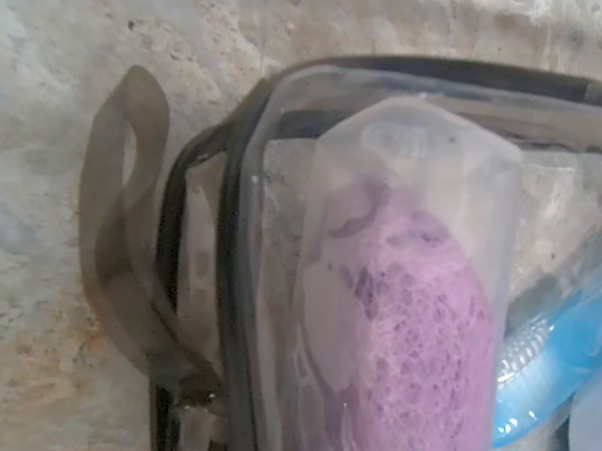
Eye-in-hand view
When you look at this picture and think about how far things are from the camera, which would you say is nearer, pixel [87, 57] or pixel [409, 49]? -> pixel [87, 57]
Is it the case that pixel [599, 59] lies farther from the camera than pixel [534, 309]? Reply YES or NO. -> YES
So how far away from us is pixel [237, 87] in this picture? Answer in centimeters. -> 12.4 cm
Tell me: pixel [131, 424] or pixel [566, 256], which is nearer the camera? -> pixel [131, 424]
